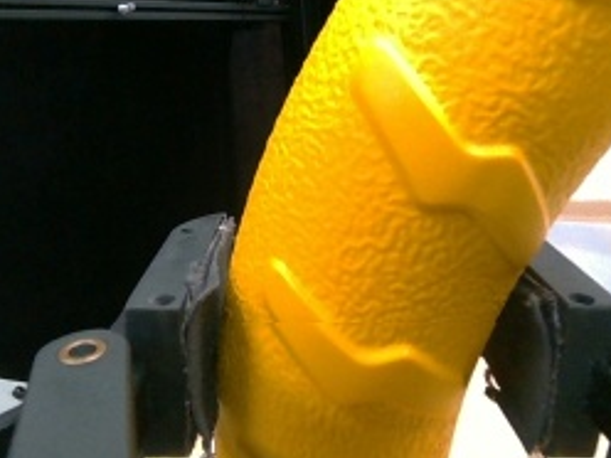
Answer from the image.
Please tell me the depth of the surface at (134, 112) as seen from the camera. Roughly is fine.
115 centimetres.

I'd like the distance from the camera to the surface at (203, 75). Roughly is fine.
129 centimetres.

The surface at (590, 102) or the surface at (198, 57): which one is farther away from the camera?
The surface at (198, 57).

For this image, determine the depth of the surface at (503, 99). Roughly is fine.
6 centimetres.

